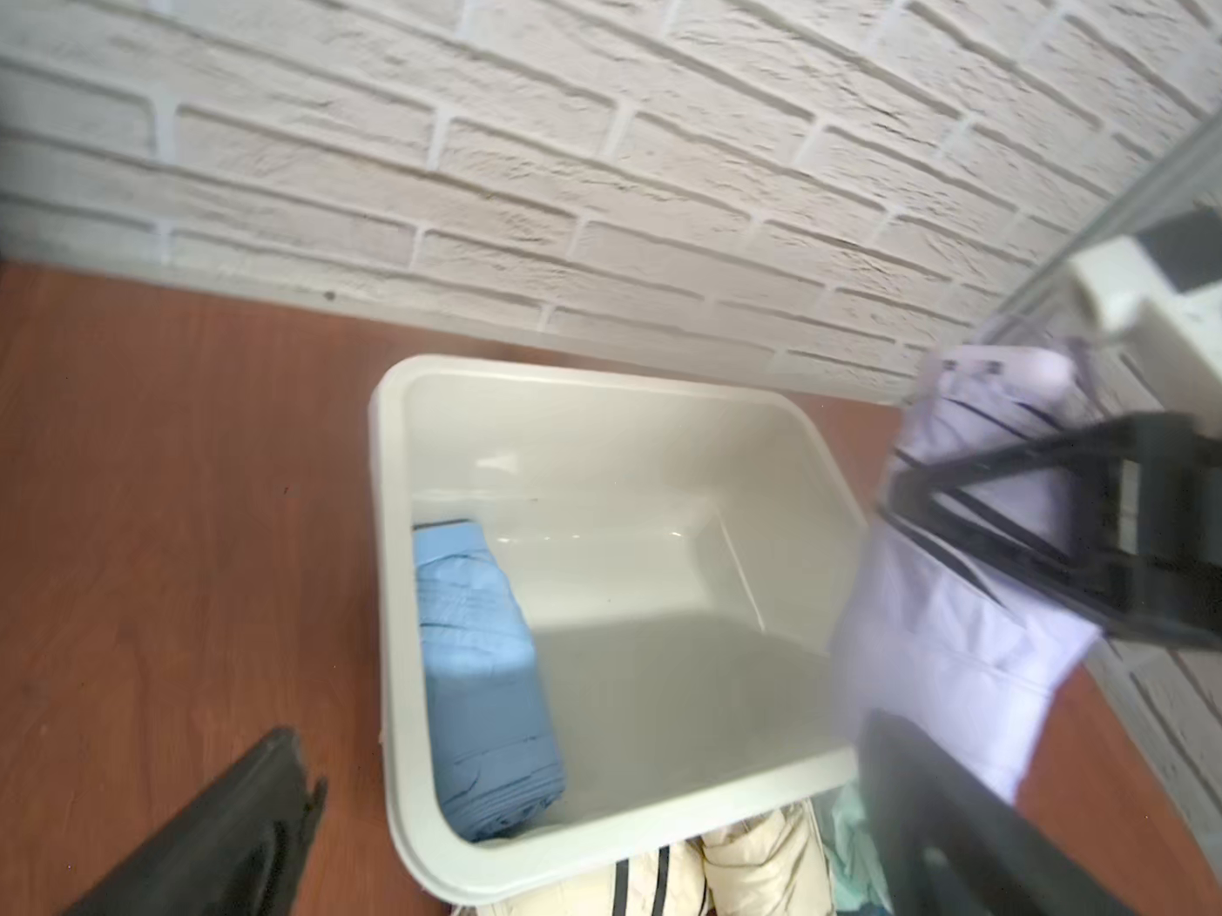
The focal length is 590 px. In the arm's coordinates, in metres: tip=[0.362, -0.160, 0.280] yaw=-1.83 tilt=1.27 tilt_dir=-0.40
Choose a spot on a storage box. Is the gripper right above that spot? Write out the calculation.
Storage box: at (394, 595)
Going straight down, the gripper lands at: (432, 866)
Offset right in the picture ≈ -0.028 m
Offset up in the picture ≈ 0.078 m
Picture right, in the arm's axes = (cos(yaw), sin(yaw)) = (cos(-1.83), sin(-1.83)) = (-0.256, -0.967)
Picture up, in the arm's axes = (-sin(yaw), cos(yaw)) = (0.967, -0.256)
Move = offset right × picture right + offset up × picture up = -0.028 × (-0.256, -0.967) + 0.078 × (0.967, -0.256) = (0.083, 0.007) m
Target = tip + move = (0.362, -0.160) + (0.083, 0.007) = (0.445, -0.153) m
Length of the move = √(0.083² + 0.007²) = 0.083 m
Lined up (within 0.02 m)? 0.083 ≥ 0.02, so no
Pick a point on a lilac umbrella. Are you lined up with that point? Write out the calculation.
Lilac umbrella: at (948, 595)
Going straight down, the gripper lands at: (432, 866)
Offset right in the picture ≈ 0.153 m
Offset up in the picture ≈ 0.071 m
Picture right, in the arm's axes = (cos(yaw), sin(yaw)) = (cos(-1.83), sin(-1.83)) = (-0.256, -0.967)
Picture up, in the arm's axes = (-sin(yaw), cos(yaw)) = (0.967, -0.256)
Move = offset right × picture right + offset up × picture up = 0.153 × (-0.256, -0.967) + 0.071 × (0.967, -0.256) = (0.029, -0.166) m
Target = tip + move = (0.362, -0.160) + (0.029, -0.166) = (0.391, -0.326) m
Length of the move = √(0.029² + (-0.166)²) = 0.169 m
Lined up (within 0.02 m)? 0.169 ≥ 0.02, so no
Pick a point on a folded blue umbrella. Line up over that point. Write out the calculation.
Folded blue umbrella: at (486, 686)
Going straight down, the gripper lands at: (432, 866)
Offset right in the picture ≈ 0.034 m
Offset up in the picture ≈ 0.089 m
Picture right, in the arm's axes = (cos(yaw), sin(yaw)) = (cos(-1.83), sin(-1.83)) = (-0.256, -0.967)
Picture up, in the arm's axes = (-sin(yaw), cos(yaw)) = (0.967, -0.256)
Move = offset right × picture right + offset up × picture up = 0.034 × (-0.256, -0.967) + 0.089 × (0.967, -0.256) = (0.077, -0.056) m
Target = tip + move = (0.362, -0.160) + (0.077, -0.056) = (0.439, -0.216) m
Length of the move = √(0.077² + (-0.056)²) = 0.095 m
Already lined up (within 0.02 m)? 0.095 ≥ 0.02, so no
